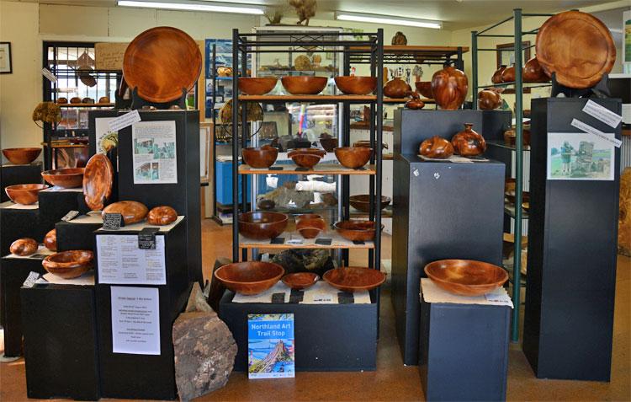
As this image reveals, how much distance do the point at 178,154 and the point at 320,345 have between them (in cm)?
117

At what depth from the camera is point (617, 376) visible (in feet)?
9.61

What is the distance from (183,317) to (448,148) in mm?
1542

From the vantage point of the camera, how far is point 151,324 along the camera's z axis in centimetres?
267

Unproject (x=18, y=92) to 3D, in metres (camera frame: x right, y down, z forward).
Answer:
(-3.71, -1.35, 7.43)

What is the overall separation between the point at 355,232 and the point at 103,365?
1.43 metres

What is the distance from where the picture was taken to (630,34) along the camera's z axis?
6.65 m

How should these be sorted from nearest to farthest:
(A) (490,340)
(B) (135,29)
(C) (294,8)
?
(A) (490,340) → (C) (294,8) → (B) (135,29)

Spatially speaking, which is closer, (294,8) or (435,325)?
(435,325)

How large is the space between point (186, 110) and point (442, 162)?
50.7 inches

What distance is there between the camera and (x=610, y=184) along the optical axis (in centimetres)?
279

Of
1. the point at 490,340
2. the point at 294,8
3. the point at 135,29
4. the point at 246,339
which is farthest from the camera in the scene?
the point at 135,29

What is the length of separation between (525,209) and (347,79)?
4.31 feet

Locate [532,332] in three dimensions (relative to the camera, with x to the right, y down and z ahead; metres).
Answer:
(1.09, 0.66, 3.00)

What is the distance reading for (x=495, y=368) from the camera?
2549 mm

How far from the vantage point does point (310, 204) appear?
429 cm

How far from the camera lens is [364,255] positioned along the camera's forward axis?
5.44 m

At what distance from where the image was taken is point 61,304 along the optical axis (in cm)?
264

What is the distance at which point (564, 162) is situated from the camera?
2799mm

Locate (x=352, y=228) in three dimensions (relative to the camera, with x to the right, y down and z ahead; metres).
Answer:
(0.22, 0.16, 3.53)

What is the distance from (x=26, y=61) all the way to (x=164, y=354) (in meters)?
6.05

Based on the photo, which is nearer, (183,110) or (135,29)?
(183,110)

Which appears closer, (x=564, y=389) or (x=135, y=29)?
(x=564, y=389)
